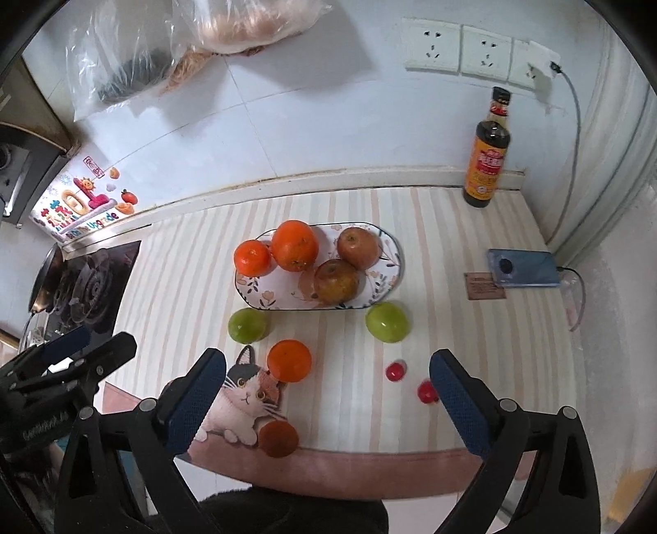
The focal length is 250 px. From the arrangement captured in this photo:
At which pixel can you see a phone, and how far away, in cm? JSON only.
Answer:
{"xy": [524, 268], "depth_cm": 35.1}

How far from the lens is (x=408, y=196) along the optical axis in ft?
1.542

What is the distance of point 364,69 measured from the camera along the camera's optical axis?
11.00 inches

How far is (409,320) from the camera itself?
1.195 feet

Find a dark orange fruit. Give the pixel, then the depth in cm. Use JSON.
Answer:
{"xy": [278, 438], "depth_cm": 28.0}

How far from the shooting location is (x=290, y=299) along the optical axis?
40.6cm

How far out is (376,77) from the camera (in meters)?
0.290

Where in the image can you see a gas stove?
[82,288]

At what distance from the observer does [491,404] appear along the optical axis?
0.064 metres

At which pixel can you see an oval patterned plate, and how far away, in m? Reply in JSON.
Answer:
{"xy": [263, 294], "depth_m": 0.420}

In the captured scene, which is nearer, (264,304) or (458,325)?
(458,325)

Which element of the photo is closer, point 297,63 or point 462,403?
point 462,403

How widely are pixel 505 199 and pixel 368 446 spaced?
534mm

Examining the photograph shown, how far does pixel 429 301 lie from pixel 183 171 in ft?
1.843

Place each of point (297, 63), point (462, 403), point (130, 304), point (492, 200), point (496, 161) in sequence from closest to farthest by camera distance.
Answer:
point (462, 403)
point (297, 63)
point (496, 161)
point (492, 200)
point (130, 304)

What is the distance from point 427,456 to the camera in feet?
0.883

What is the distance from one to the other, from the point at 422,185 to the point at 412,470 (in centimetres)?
51.3

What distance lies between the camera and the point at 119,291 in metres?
0.519

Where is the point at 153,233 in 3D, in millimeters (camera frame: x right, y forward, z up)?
(-484, 584, 129)

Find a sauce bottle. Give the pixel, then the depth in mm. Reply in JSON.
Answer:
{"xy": [488, 156], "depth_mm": 323}

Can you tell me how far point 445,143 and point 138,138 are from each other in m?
0.619

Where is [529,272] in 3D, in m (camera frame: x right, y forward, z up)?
(0.359, 0.346, 0.013)
